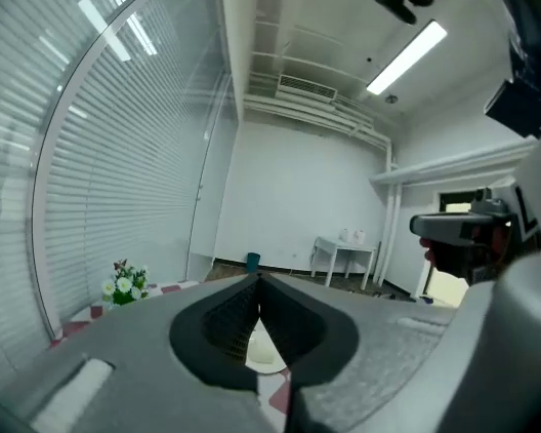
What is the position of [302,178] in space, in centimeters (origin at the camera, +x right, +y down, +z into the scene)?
(57.9, -67.8, 266.2)

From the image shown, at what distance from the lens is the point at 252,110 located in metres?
2.444

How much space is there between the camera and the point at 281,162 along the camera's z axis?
101.64 inches

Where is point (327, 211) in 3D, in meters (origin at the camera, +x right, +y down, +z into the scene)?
(1.051, -0.075, 2.776)

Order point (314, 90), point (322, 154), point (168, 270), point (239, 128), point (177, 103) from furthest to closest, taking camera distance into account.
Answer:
point (322, 154) → point (239, 128) → point (314, 90) → point (168, 270) → point (177, 103)

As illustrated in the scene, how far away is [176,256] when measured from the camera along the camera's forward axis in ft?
3.285

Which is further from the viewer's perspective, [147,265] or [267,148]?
[267,148]

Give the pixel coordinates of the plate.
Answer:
(265, 350)

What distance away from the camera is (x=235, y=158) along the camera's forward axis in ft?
7.982

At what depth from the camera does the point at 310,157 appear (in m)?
2.663

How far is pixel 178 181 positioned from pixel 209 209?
32.74 inches

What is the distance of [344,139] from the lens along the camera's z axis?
2.746m

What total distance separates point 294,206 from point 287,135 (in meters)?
1.299

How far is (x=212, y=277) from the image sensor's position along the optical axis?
80.17 inches

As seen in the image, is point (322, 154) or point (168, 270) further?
point (322, 154)

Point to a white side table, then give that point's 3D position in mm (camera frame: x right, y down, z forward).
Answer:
[346,246], at (1132, 462, 2180)

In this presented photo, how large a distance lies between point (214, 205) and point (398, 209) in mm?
3232

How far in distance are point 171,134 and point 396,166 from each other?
11.249 feet

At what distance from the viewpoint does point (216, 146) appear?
140.7 centimetres
